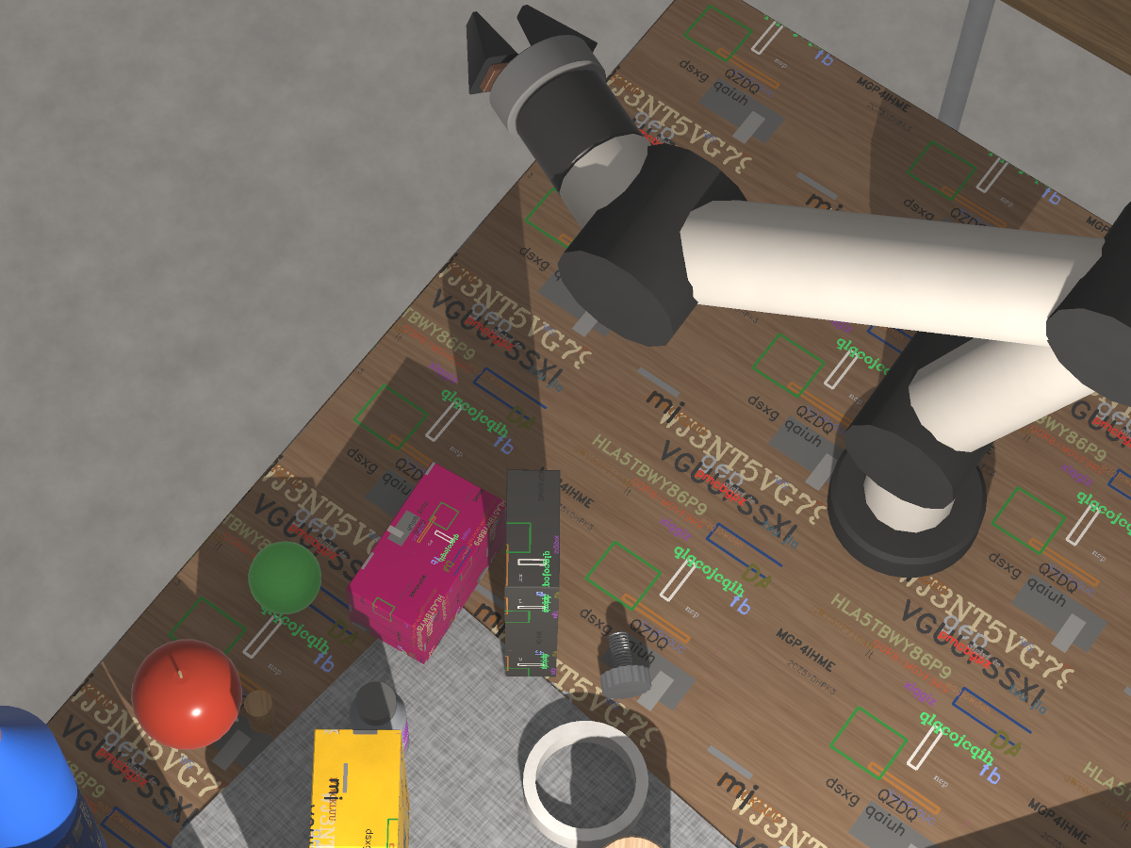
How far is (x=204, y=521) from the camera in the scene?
3125 millimetres

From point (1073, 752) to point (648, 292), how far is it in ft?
1.837

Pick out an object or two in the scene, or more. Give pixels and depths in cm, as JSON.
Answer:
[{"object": "ball", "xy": [285, 578], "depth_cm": 203.3}, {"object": "box", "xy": [427, 562], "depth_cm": 201.9}]

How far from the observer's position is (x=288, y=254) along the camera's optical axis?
328.2 cm

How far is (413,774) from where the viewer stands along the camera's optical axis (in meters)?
2.021

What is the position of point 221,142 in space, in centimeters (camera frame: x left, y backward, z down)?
(43.6, -335.0, -35.6)

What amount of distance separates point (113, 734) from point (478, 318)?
456 millimetres

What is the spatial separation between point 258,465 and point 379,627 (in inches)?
44.98

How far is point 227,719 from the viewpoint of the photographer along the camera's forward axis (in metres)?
1.990

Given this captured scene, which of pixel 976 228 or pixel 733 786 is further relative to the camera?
pixel 733 786

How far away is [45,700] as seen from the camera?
3.025 metres

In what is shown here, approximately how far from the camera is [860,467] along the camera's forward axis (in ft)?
6.539

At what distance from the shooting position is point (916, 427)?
191.8cm

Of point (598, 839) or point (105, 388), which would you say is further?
point (105, 388)

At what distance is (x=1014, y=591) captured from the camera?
6.882ft

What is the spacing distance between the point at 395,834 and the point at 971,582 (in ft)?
1.784

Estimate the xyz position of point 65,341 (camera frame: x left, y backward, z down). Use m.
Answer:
(0.609, -3.225, -0.100)
